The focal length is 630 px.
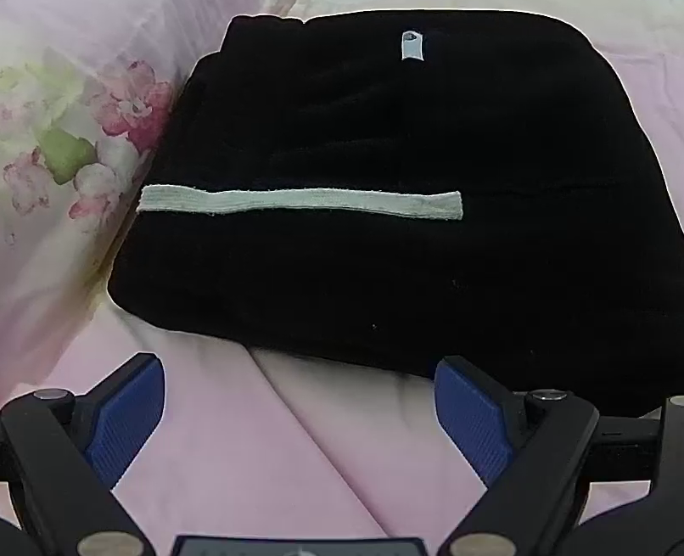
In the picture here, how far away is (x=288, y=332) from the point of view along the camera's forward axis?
0.989 ft

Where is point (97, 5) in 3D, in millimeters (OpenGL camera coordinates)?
(-176, 195, -401)

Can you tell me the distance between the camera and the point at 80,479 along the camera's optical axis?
7.5 cm

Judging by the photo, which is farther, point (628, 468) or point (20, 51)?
point (20, 51)

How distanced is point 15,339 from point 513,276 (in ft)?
0.821

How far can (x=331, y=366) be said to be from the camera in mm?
313

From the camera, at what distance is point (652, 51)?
0.508 meters

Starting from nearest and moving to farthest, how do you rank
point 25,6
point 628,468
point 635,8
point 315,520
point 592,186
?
1. point 628,468
2. point 315,520
3. point 592,186
4. point 25,6
5. point 635,8

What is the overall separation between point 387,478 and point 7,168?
24.5cm

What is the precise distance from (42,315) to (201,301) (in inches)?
3.59

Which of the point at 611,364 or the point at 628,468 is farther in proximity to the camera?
the point at 611,364

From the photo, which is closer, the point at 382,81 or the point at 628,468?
the point at 628,468

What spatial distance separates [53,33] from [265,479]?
1.009 ft

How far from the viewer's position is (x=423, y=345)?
0.949 feet

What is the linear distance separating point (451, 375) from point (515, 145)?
0.233 m

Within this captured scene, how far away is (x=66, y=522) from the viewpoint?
6.6 centimetres

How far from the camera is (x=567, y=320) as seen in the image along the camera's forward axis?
0.920ft

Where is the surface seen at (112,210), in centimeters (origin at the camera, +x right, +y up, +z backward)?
(-14.0, 4.0, -36.6)

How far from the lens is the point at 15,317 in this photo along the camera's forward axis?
29.5 centimetres

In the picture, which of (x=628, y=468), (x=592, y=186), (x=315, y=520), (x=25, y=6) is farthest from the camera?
(x=25, y=6)

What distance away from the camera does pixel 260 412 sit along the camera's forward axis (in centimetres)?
29.3

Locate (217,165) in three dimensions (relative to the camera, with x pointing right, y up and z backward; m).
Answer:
(-0.066, 0.059, -0.327)

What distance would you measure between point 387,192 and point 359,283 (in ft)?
0.176
